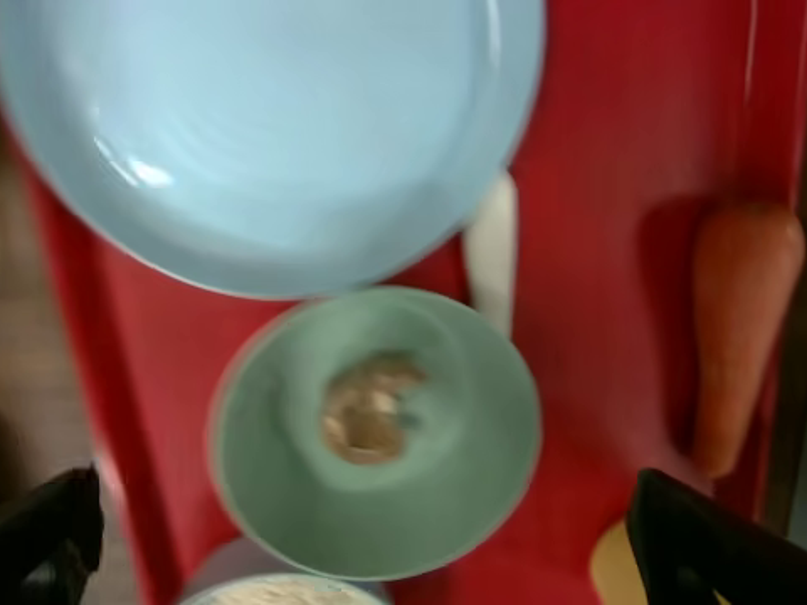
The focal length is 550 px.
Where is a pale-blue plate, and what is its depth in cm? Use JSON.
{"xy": [273, 136], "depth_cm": 20.7}
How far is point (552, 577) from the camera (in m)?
0.28
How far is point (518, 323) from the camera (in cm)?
24.2
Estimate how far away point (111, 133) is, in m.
0.20
